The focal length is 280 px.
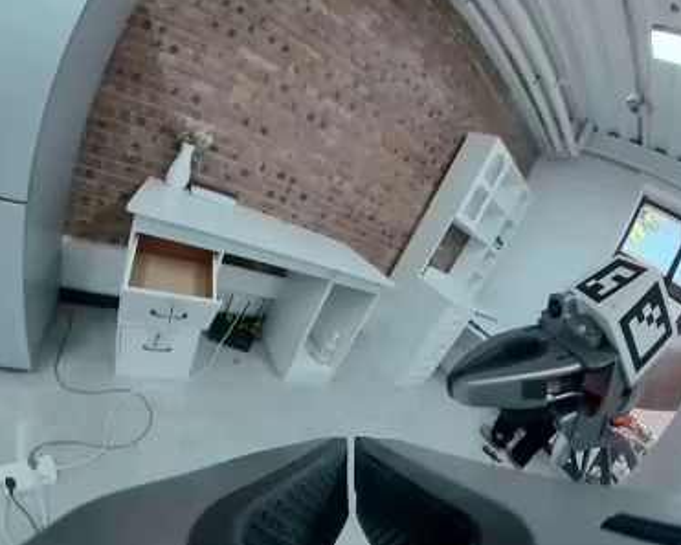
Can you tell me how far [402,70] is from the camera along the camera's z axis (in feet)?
5.388

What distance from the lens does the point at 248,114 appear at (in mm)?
1370

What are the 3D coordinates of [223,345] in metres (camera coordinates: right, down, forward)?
(-0.719, 0.436, 1.585)

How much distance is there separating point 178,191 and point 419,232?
1.772m

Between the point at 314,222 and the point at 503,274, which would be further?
the point at 503,274

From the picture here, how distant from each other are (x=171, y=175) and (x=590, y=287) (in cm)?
154.1

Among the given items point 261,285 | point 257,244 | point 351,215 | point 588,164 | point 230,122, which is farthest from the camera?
point 588,164

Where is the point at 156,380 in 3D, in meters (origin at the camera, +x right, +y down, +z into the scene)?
(-0.870, 0.488, 1.115)

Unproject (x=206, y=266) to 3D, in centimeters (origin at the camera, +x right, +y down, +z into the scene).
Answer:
(-56.5, -3.1, 111.9)

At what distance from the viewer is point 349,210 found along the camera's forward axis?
6.483 feet

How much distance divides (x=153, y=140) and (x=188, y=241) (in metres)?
0.705

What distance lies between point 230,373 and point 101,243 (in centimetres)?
100.7

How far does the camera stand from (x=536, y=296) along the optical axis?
2.576 meters

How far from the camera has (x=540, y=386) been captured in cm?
17.9

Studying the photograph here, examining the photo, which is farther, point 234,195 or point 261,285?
point 261,285

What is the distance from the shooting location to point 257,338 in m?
1.817

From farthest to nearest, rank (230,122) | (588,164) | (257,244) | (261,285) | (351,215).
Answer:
(588,164) > (351,215) > (261,285) > (230,122) > (257,244)

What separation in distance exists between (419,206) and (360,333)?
124.8cm

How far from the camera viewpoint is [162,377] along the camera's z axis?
113.8cm

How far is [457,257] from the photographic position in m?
2.806

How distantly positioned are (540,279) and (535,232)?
0.559m

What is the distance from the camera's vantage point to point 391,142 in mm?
1876

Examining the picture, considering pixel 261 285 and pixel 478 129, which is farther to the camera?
pixel 478 129
